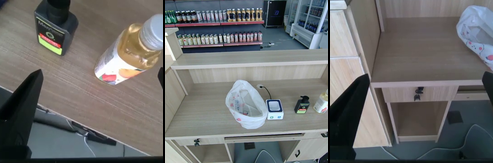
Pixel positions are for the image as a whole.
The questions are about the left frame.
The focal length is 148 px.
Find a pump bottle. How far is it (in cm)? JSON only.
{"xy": [55, 25], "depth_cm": 22.0}
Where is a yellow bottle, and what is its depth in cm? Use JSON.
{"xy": [138, 51], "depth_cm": 17.8}
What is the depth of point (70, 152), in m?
0.977
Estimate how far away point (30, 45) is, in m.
0.303
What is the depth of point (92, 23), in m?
0.352
